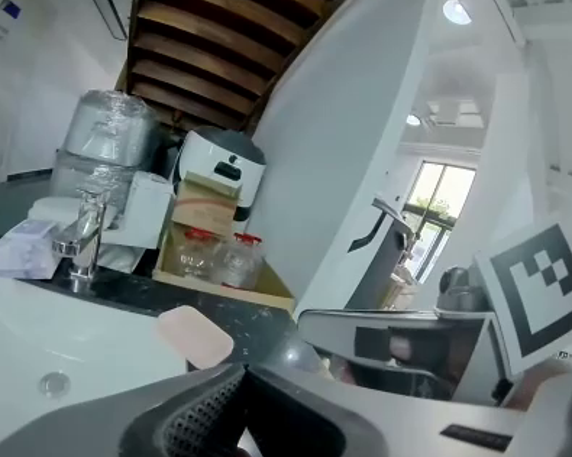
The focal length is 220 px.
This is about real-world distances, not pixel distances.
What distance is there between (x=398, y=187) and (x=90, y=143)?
8187 mm

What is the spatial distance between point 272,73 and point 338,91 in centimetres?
83.1

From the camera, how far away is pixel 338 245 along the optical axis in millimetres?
871

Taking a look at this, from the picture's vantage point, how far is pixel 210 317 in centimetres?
39.5

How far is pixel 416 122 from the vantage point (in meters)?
6.601

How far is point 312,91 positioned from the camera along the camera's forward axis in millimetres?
1470

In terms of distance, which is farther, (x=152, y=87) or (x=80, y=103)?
(x=152, y=87)

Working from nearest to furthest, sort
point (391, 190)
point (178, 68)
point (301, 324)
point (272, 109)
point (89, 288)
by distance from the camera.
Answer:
1. point (301, 324)
2. point (89, 288)
3. point (178, 68)
4. point (272, 109)
5. point (391, 190)

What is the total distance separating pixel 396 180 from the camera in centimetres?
745.9

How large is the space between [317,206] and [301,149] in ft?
1.598

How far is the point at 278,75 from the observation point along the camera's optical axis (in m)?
1.711

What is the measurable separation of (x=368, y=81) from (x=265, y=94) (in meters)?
1.230

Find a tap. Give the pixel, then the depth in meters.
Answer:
(80,237), 0.230 meters

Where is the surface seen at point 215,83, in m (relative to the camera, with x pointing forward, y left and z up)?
(1.839, 0.606, 1.397)

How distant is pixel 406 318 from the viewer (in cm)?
12.9

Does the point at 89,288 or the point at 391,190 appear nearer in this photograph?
the point at 89,288

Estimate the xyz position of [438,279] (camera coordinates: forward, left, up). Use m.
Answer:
(1.231, -0.942, -0.283)

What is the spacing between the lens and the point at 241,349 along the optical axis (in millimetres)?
349
